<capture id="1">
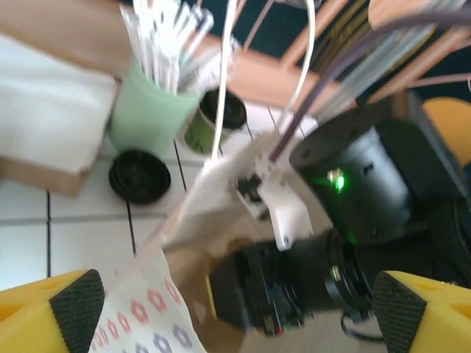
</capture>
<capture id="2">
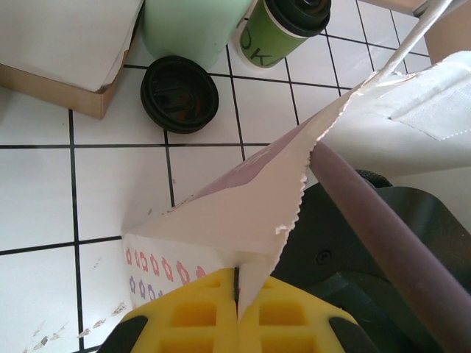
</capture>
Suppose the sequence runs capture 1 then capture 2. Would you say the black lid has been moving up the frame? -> yes
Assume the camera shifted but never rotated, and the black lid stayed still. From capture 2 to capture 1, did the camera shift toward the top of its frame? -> yes
